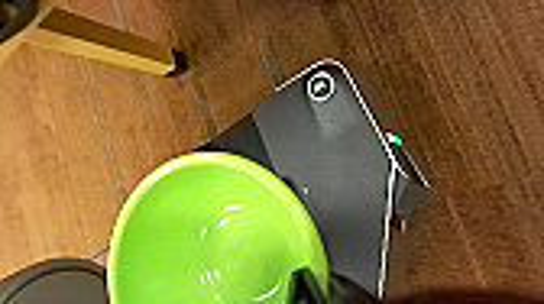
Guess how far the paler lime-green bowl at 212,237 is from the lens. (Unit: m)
I'd estimate 0.181 m.
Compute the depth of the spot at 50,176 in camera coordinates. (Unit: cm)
The camera is 168.9 cm from the spot at 50,176.
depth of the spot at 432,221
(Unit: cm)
Roughly 75.4 cm from the viewpoint.
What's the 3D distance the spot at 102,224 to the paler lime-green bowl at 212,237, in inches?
Somewhere around 61.7 in.
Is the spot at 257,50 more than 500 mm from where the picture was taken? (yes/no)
yes
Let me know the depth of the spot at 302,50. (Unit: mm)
889 mm or so.
